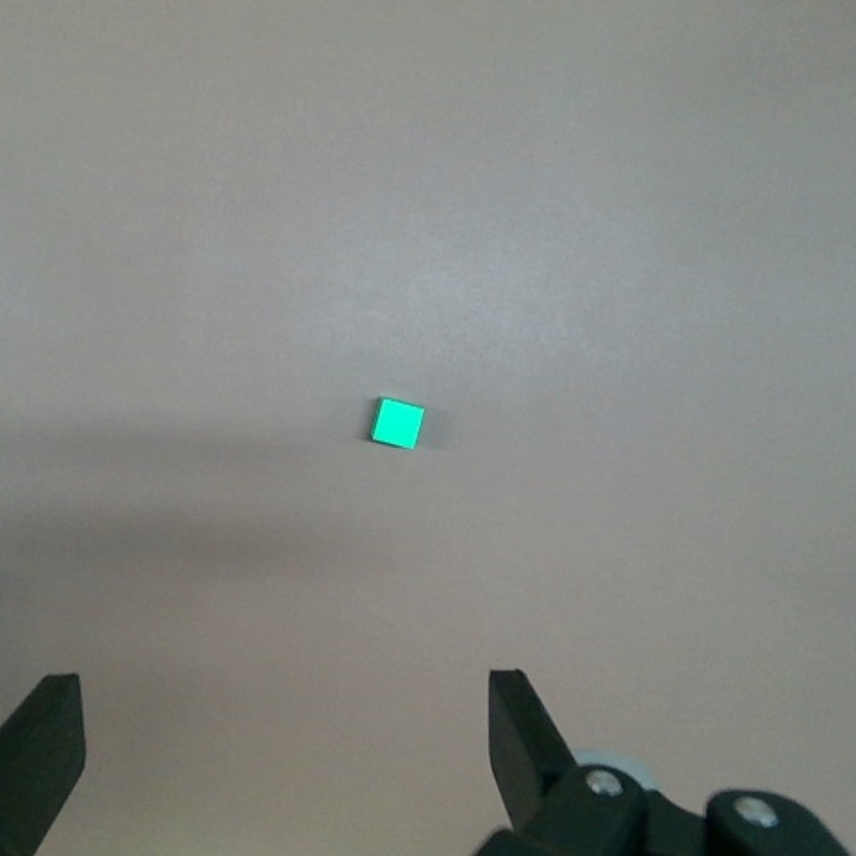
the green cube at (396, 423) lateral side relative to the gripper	Right
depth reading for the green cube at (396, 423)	57.8 cm
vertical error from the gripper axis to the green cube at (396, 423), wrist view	Up 1.7 cm
